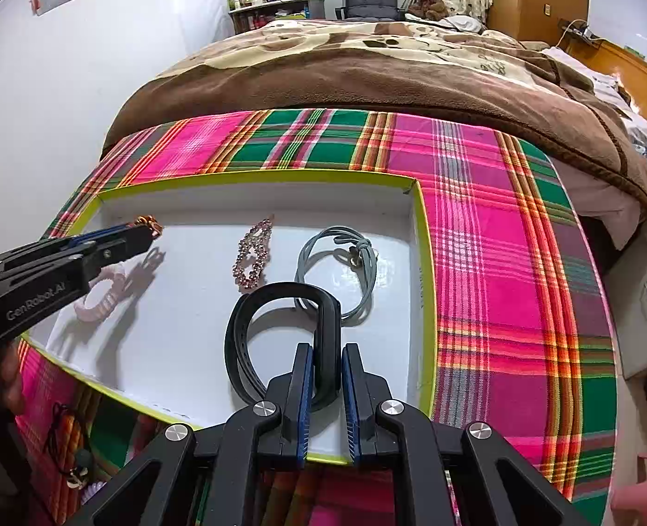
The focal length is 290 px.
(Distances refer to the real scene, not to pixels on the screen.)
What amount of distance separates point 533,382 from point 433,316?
0.08 m

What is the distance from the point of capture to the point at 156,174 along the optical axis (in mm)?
267

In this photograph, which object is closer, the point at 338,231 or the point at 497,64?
the point at 338,231

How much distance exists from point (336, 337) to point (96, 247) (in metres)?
0.14

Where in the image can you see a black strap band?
(280, 336)

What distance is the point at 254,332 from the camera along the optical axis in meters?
0.15

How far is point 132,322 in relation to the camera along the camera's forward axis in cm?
15.6

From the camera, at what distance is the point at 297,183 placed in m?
0.18

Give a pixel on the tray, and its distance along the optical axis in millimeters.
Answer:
(252, 177), 183 millimeters

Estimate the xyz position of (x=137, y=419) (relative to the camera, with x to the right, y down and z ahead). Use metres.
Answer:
(-0.107, 0.087, 0.120)

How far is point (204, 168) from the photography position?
9.99 inches

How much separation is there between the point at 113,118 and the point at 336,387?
178.3cm

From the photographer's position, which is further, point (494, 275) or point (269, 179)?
point (269, 179)

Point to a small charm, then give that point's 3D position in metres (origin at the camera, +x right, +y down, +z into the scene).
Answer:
(354, 259), at (0.018, -0.002, 0.166)

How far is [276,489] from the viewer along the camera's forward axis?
9.9cm

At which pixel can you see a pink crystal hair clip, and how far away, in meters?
(252,259), 0.173 meters

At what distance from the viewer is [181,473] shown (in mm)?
47

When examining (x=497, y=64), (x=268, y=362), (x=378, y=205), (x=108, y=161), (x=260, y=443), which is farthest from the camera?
(x=497, y=64)

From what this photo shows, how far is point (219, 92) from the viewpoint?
1.875 ft

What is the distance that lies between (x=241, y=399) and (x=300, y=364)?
49 mm

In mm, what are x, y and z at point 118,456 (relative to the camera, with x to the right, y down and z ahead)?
(-121, 110, 105)
